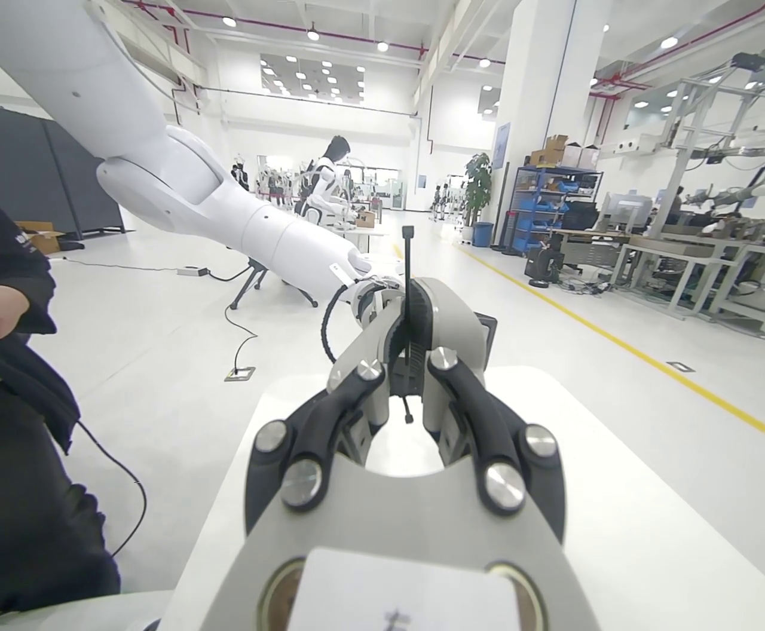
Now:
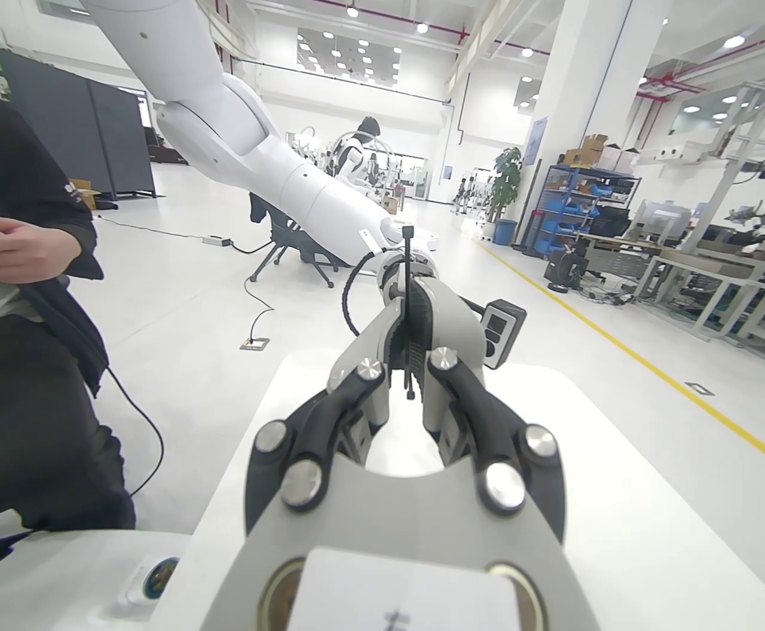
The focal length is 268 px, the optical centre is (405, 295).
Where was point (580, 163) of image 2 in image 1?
[545, 163]
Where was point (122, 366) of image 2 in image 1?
[97, 415]
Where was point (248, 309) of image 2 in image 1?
[231, 339]
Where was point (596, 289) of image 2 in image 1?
[575, 281]
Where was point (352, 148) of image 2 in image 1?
[324, 167]
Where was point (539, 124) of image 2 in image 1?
[503, 129]
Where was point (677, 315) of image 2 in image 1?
[652, 298]
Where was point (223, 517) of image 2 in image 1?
[200, 574]
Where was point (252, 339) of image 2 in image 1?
[237, 369]
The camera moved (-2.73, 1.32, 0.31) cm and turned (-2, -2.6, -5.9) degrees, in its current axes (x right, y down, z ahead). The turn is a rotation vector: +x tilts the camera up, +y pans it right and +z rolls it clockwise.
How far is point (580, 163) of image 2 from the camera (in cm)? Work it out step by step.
Match in image 1: (545, 163)
Lens distortion: small
Without the rotation = (545, 163) rotated by (2, 2.6, 5.9) degrees = (578, 164)
Disparity in x = 578 - 580 = -2 px, too small to triangulate
Depth by eye: about 427.1 cm
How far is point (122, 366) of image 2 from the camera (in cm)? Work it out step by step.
Match in image 1: (97, 415)
Lens distortion: small
Without the rotation = (97, 415) rotated by (2, 2.6, 5.9) degrees = (118, 369)
Disparity in x = 118 - 122 = -4 px, too small to triangulate
Depth by eye: about 128.5 cm
